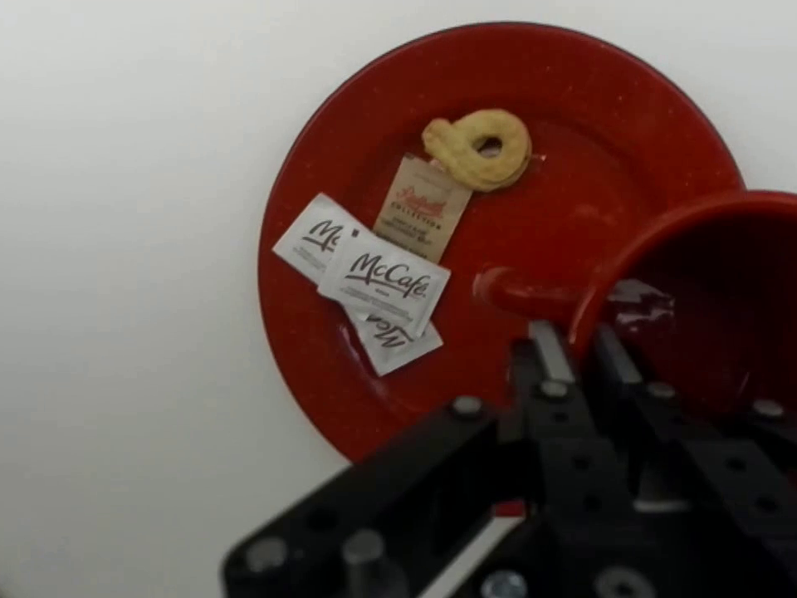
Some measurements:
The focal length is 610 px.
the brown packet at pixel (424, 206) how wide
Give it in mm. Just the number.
41
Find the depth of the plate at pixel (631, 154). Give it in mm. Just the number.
302
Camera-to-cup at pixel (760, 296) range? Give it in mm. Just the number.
200
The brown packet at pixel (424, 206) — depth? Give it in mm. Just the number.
329
